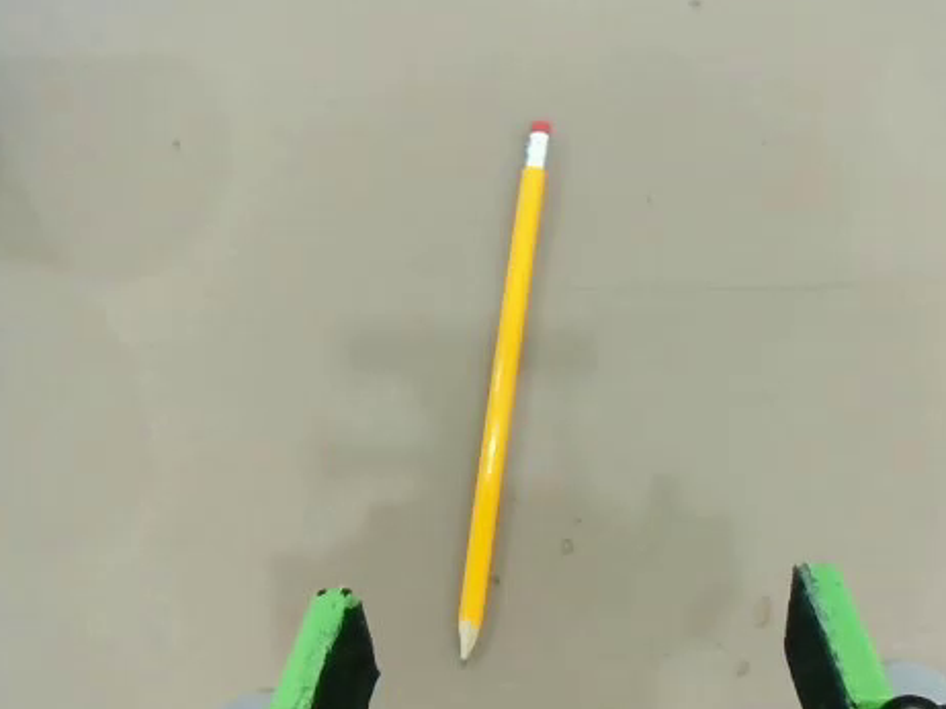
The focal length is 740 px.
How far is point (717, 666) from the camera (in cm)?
25.8
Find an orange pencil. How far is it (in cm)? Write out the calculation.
Position in the image: (502, 376)
Edges: (465, 660), (539, 122)
Size in the image = √((539 - 465)² + (660 - 122)²) = 543 px
True size ≈ 18.2 cm
Distance from the camera = focal length × true size / size in the image = 740 × 18.2 / 543 = 24.8 cm
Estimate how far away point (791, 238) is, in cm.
25.9
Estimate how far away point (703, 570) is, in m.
0.256
